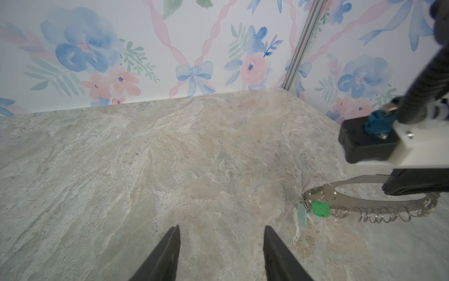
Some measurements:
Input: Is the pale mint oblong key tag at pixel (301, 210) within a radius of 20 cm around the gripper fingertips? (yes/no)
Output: no
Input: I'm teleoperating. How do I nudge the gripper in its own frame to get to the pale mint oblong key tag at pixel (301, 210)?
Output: right: 16.0 cm, down: 16.4 cm, forward: 16.0 cm
